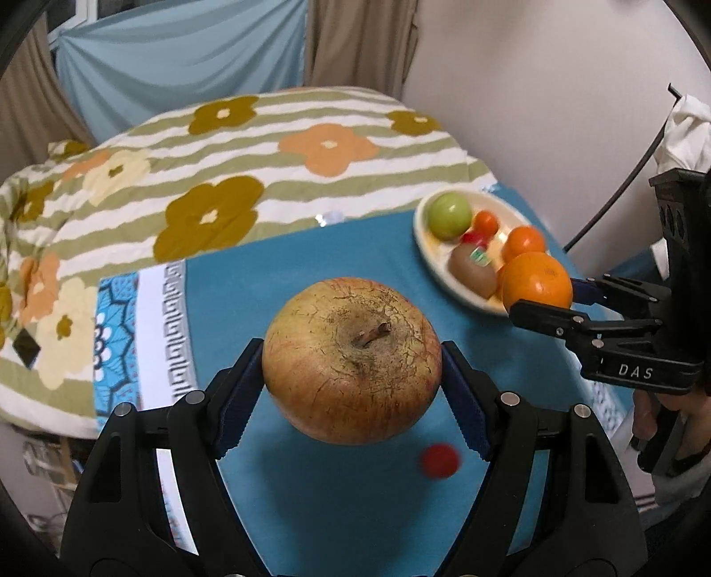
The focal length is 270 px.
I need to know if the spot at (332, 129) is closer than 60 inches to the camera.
Yep
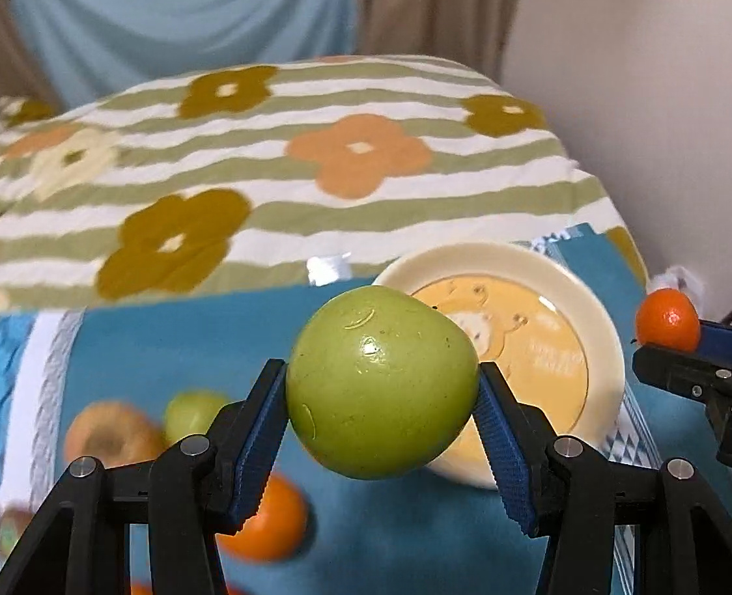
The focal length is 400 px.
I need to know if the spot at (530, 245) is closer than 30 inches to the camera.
Yep
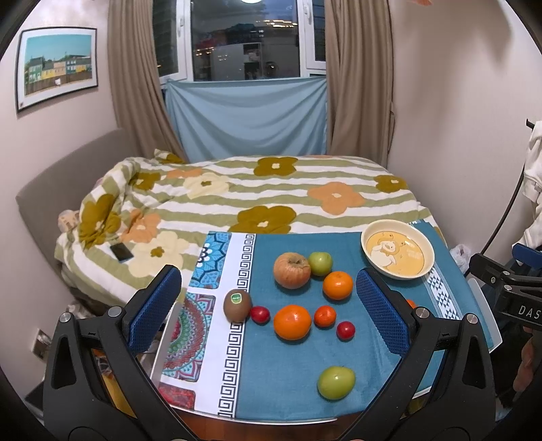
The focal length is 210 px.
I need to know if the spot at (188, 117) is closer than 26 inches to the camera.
Nope
